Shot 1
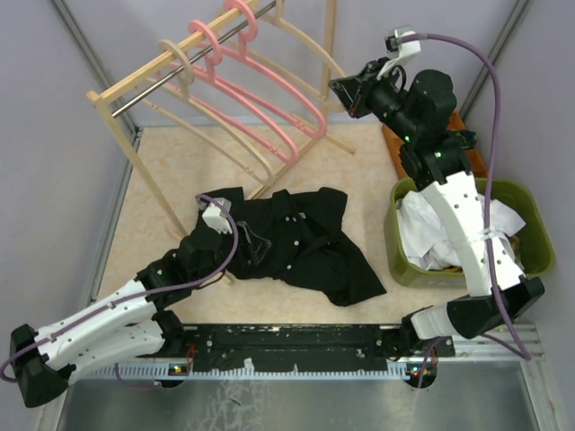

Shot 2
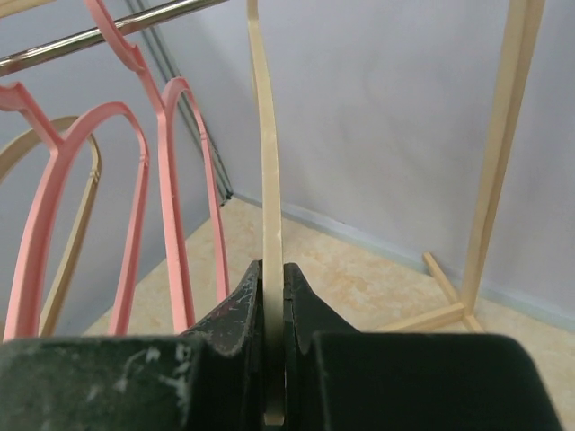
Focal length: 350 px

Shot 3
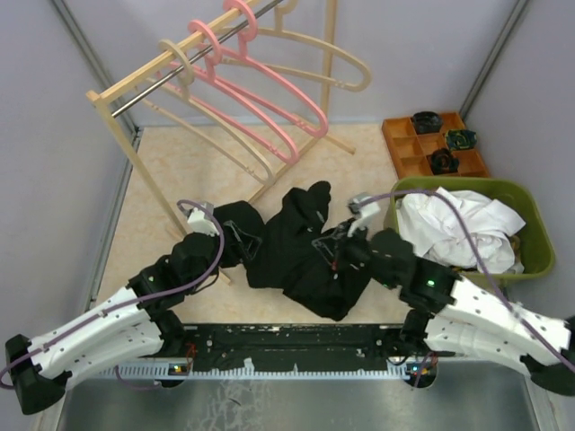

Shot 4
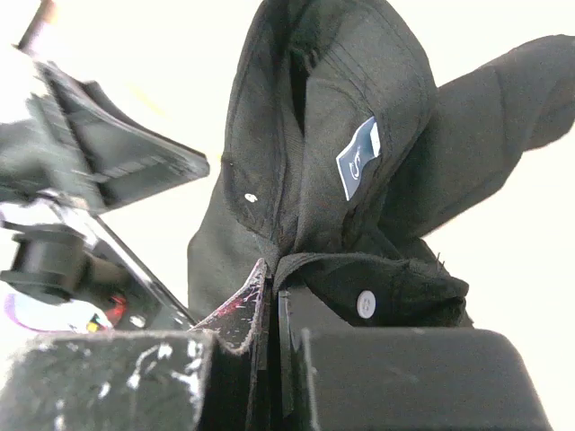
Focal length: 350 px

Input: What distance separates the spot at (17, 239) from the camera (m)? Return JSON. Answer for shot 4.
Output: {"estimate_m": 0.405}
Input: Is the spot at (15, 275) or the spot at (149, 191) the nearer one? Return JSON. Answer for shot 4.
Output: {"estimate": "spot at (149, 191)"}
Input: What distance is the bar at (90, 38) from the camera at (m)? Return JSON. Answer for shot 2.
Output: {"estimate_m": 0.233}
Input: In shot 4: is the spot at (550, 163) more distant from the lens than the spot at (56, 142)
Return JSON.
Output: {"estimate": true}
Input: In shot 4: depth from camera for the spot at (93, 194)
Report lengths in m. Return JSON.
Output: {"estimate_m": 0.228}
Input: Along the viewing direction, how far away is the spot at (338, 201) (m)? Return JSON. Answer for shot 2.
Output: {"estimate_m": 0.779}
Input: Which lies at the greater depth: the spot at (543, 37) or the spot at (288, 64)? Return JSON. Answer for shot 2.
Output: {"estimate": "spot at (288, 64)"}
